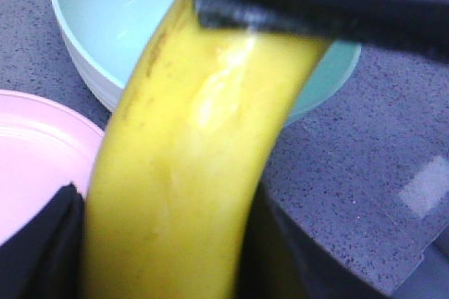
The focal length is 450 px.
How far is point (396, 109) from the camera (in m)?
0.392
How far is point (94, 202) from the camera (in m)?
0.107
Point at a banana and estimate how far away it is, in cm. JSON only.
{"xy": [193, 127], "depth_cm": 9.7}
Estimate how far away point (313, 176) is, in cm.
34.1
